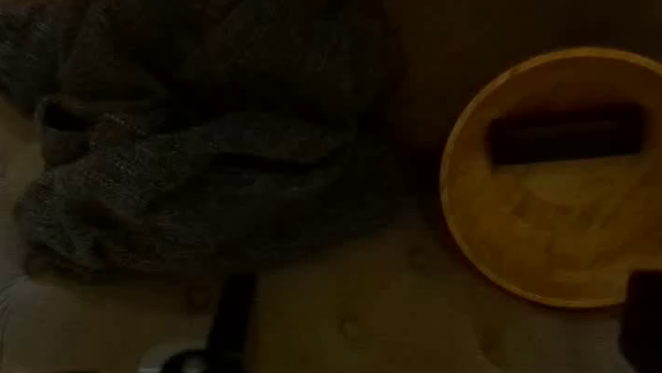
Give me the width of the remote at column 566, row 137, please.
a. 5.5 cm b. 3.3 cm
a.
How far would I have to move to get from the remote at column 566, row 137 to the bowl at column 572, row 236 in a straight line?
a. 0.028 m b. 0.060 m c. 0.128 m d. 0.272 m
c.
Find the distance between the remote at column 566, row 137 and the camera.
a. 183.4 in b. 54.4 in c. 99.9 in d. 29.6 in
d.
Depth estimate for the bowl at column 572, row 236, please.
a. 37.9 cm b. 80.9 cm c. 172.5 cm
b.
